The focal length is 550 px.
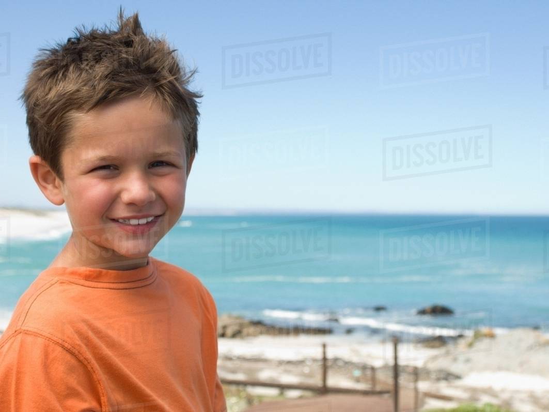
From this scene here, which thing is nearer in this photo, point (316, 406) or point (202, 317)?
point (202, 317)

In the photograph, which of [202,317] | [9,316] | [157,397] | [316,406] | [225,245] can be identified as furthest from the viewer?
[225,245]

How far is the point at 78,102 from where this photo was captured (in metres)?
1.05

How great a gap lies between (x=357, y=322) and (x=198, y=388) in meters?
17.8

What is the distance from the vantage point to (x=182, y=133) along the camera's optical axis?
116 centimetres

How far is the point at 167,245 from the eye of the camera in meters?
30.1

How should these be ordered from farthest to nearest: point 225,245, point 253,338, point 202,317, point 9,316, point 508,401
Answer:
point 225,245 > point 9,316 > point 253,338 > point 508,401 > point 202,317

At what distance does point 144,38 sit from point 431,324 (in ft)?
58.6

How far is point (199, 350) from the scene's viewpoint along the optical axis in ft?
4.14

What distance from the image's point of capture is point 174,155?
1106 mm

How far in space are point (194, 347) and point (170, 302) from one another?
0.12 meters

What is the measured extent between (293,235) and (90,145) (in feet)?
120

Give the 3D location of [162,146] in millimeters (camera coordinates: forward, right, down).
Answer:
(1082, -222, -118)

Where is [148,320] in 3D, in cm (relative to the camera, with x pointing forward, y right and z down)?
(115, -27, 24)

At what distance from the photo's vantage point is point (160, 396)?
110 cm

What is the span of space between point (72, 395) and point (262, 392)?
779cm

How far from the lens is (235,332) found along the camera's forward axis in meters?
14.5

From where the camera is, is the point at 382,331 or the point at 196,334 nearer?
the point at 196,334

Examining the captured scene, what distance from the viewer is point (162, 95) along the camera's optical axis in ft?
3.64

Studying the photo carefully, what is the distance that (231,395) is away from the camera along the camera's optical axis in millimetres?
7158

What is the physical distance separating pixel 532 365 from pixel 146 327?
1238cm

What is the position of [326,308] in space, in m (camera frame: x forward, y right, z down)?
(21.85, 2.06, 4.09)

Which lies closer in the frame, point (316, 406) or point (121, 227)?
point (121, 227)
